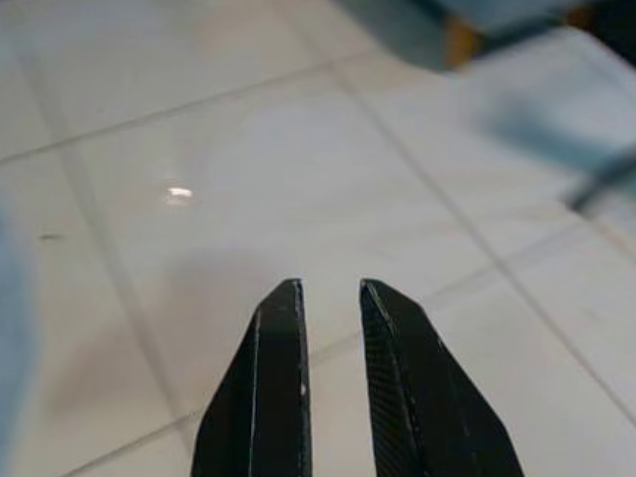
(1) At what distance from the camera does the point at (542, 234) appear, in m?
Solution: Roughly 1.007 meters.
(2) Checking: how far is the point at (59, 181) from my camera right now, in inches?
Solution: 37.5 inches or so.
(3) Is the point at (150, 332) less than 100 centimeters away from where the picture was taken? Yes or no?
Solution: yes
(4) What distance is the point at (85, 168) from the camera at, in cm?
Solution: It's 97.4 centimeters away.
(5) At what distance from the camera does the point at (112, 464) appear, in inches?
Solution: About 29.4 inches.
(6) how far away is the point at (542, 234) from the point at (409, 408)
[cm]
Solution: Roughly 99.9 centimeters in a straight line.
